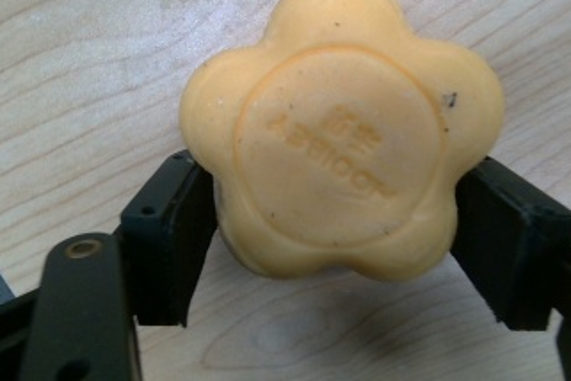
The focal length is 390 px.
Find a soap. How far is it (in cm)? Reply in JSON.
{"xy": [342, 129], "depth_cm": 6.6}
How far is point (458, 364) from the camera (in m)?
0.12
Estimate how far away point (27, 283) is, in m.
0.12
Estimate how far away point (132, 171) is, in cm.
11.3
